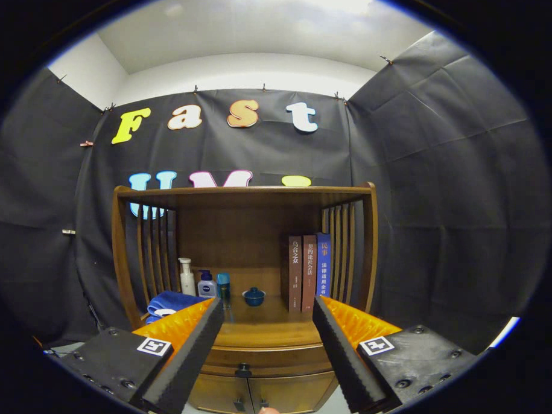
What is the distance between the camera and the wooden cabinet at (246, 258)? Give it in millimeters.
661 mm.

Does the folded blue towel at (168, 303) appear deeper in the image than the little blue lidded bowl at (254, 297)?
No.

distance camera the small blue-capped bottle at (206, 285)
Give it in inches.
About 21.1 in from the camera.

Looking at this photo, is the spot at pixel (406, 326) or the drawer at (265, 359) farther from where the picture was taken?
The spot at pixel (406, 326), by depth.

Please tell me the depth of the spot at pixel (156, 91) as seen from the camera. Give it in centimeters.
Roughly 113.8 cm from the viewpoint.

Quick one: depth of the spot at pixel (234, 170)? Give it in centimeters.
104.3 cm.

